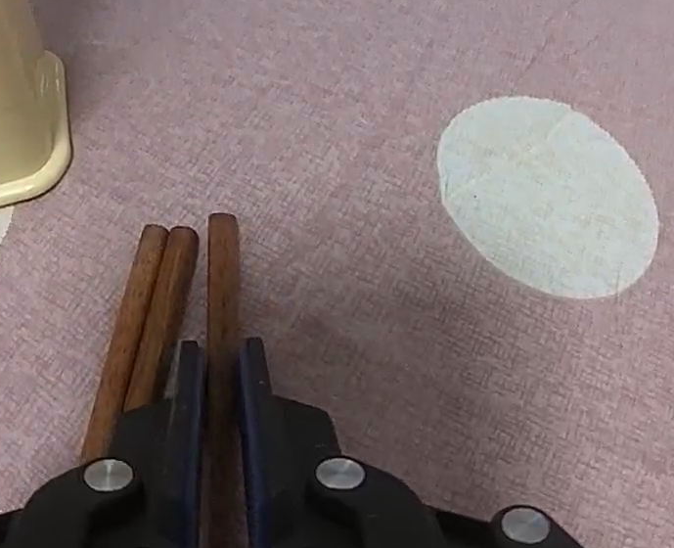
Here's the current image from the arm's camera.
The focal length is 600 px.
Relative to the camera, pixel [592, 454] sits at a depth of 12.8 centimeters.
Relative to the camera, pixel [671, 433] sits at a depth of 13.1 centimeters.
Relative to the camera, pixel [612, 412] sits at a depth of 13.3 centimeters.
